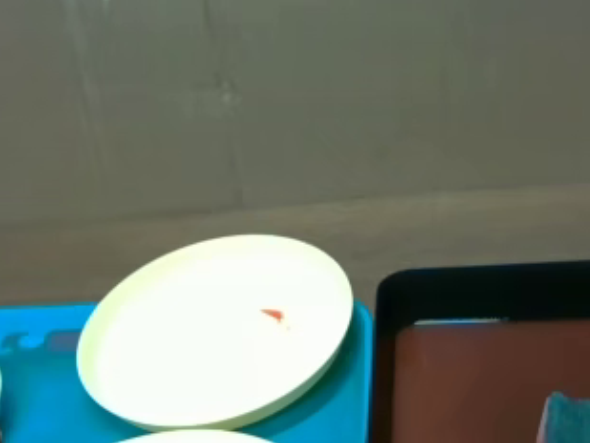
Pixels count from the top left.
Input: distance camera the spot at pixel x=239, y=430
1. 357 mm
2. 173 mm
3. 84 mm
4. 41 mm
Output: 1. 357 mm
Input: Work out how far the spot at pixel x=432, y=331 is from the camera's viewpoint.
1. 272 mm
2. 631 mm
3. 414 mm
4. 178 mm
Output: 3. 414 mm
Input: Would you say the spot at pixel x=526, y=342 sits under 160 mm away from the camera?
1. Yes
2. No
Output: 2. No
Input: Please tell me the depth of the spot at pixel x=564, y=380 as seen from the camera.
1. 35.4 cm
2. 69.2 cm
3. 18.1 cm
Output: 1. 35.4 cm
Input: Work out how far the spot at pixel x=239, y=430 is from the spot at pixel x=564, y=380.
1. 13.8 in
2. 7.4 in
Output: 2. 7.4 in
